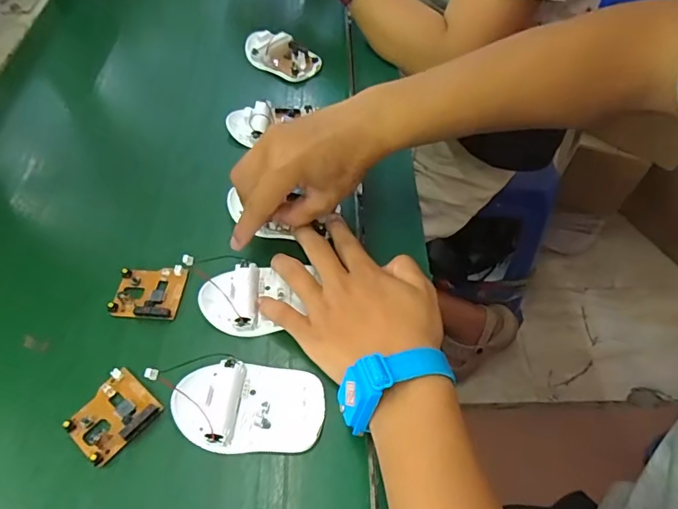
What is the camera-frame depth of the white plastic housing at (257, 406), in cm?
31.3
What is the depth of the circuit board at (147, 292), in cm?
36.7
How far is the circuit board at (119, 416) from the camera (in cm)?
31.4
